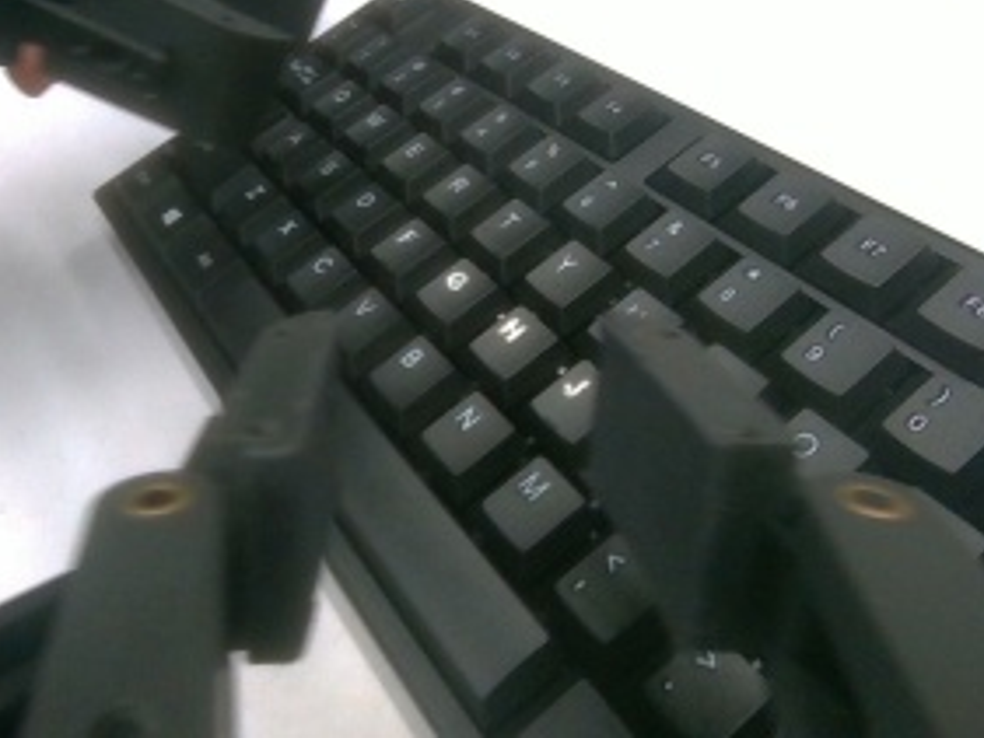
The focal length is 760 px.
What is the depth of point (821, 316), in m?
0.14
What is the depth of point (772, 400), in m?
0.13
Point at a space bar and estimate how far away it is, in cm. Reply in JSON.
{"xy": [484, 641], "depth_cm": 12.2}
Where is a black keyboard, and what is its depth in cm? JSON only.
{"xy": [474, 197], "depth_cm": 17.8}
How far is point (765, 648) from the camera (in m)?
0.07
